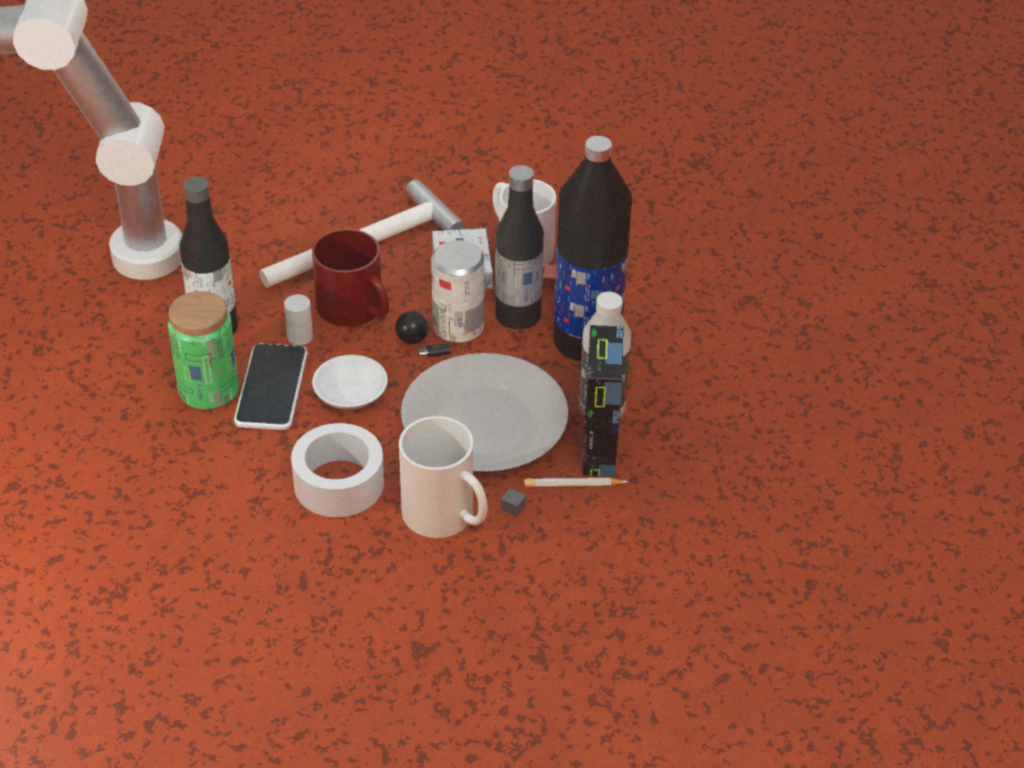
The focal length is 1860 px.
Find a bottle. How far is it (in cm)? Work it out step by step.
Location: (589, 244)
Edges: (557, 247), (627, 250)
Size in the image = √((627 - 557)² + (250 - 247)²) = 70 px
Physical size ≈ 8.5 cm
Depth = focal length · physical size / size in the image = 1860 · 8.5 / 70 = 225.9 cm
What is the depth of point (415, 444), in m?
2.143
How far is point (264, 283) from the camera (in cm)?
245.5
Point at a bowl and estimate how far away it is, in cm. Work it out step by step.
Location: (350, 381)
Edges: (313, 382), (386, 382)
Size in the image = 386 - 313 = 73 px
Physical size ≈ 9.0 cm
Depth = focal length · physical size / size in the image = 1860 · 9.0 / 73 = 229.3 cm
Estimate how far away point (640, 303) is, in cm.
244.5
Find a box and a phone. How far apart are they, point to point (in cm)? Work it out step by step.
Box: pixel (603, 400), depth ≈ 213.2 cm
Phone: pixel (271, 386), depth ≈ 231.2 cm
Difference in the image plane ≈ 40.3 cm
Depth difference = 231.2 - 213.2 = 18.0 cm
Total distance = √(difference in the image plane² + depth difference²) = √(40.3² + 18.0²) = 44.1 cm
